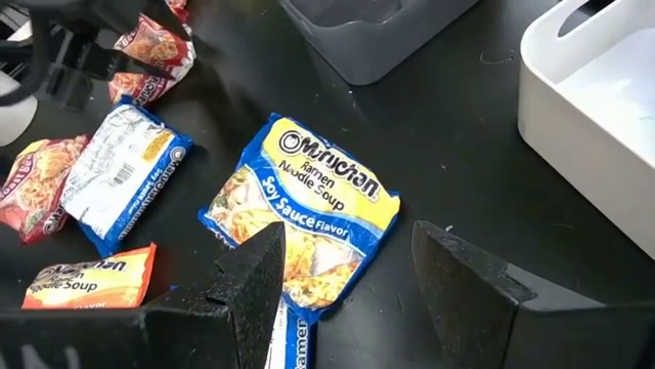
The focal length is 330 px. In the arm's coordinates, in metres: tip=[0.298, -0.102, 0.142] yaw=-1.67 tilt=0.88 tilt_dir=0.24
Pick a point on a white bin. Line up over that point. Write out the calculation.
White bin: at (587, 68)
Where the gripper would land: (419, 293)
Offset right in the picture ≈ 0.135 m
Offset up in the picture ≈ 0.144 m
Picture right, in the arm's axes = (cos(yaw), sin(yaw)) = (cos(-1.67), sin(-1.67)) = (-0.099, -0.995)
Picture up, in the arm's axes = (-sin(yaw), cos(yaw)) = (0.995, -0.099)
Move = offset right × picture right + offset up × picture up = 0.135 × (-0.099, -0.995) + 0.144 × (0.995, -0.099) = (0.130, -0.149) m
Goal = tip + move = (0.298, -0.102) + (0.130, -0.149) = (0.428, -0.251) m
Distance to move = √(0.130² + (-0.149)²) = 0.198 m
Lined up before the move (within 0.02 m)? 0.198 ≥ 0.02, so no
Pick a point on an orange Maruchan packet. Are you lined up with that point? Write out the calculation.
Orange Maruchan packet: at (103, 283)
Where the gripper would land: (419, 293)
Offset right in the picture ≈ -0.265 m
Offset up in the picture ≈ 0.017 m
Picture right, in the arm's axes = (cos(yaw), sin(yaw)) = (cos(-1.67), sin(-1.67)) = (-0.099, -0.995)
Picture up, in the arm's axes = (-sin(yaw), cos(yaw)) = (0.995, -0.099)
Move = offset right × picture right + offset up × picture up = -0.265 × (-0.099, -0.995) + 0.017 × (0.995, -0.099) = (0.043, 0.262) m
Goal = tip + move = (0.298, -0.102) + (0.043, 0.262) = (0.341, 0.160) m
Distance to move = √(0.043² + 0.262²) = 0.266 m
Lined up (within 0.02 m)? 0.266 ≥ 0.02, so no
